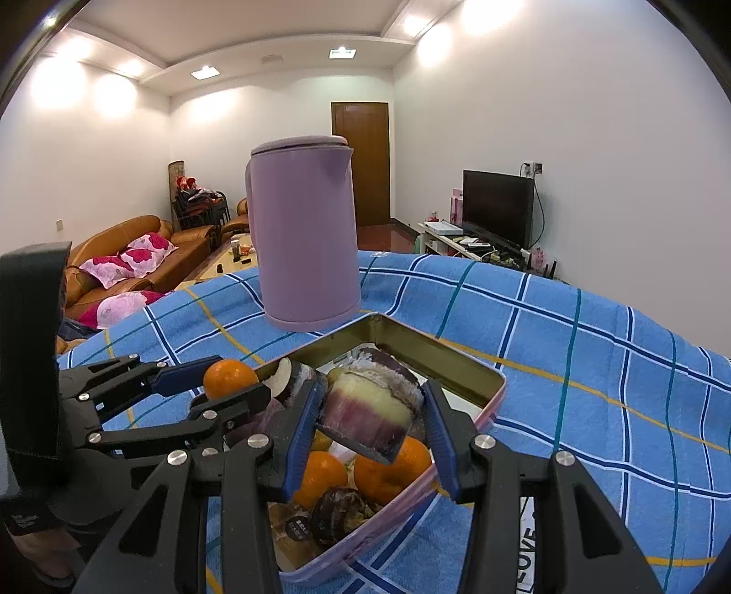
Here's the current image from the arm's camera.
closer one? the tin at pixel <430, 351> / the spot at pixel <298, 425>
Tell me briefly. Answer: The spot at pixel <298, 425> is closer to the camera.
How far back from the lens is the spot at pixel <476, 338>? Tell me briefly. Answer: 29.8 cm.
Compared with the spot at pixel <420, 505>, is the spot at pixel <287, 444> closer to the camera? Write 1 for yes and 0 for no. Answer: 1
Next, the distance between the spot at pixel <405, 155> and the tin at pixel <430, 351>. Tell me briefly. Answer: About 387.6 cm.
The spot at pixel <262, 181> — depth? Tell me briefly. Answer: Depth: 26.7 cm.
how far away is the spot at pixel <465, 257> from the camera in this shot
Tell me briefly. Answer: Looks like 178.6 cm.
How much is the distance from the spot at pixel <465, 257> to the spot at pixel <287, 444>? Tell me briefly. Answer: Straight line: 188.7 cm.
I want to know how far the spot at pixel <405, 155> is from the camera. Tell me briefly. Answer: 339.1 cm.
